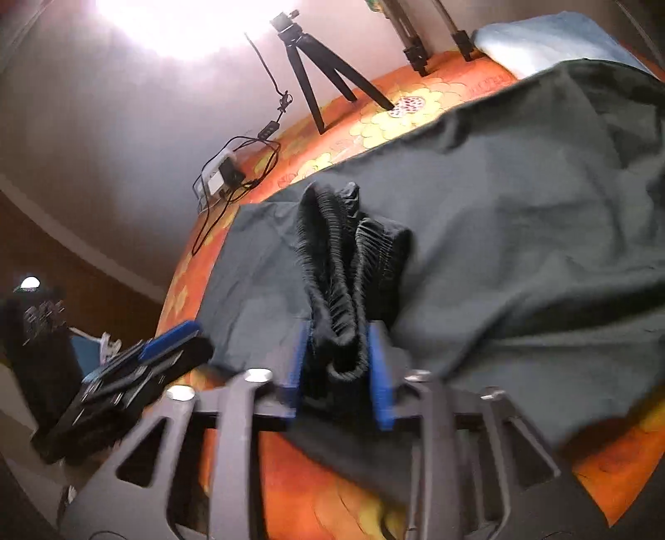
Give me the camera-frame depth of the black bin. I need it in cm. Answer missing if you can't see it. missing
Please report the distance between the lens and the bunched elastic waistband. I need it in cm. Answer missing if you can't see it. 12.9cm.
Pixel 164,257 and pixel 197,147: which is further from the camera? Pixel 164,257.
